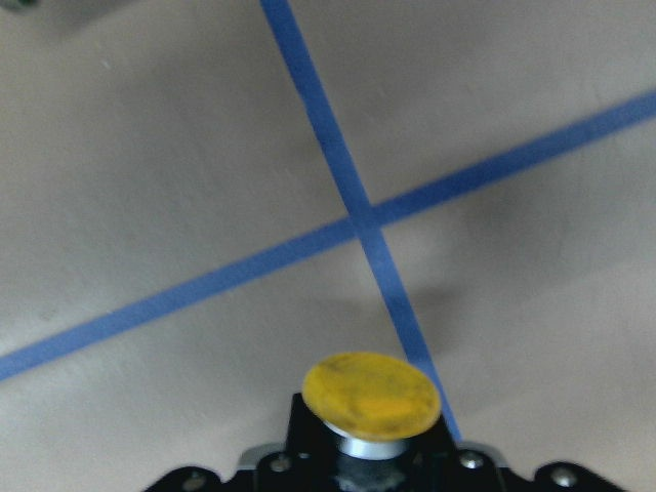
How far is the yellow-capped button near (374, 397) from where the picture was taken, in inches? Round it. Digits only.
5
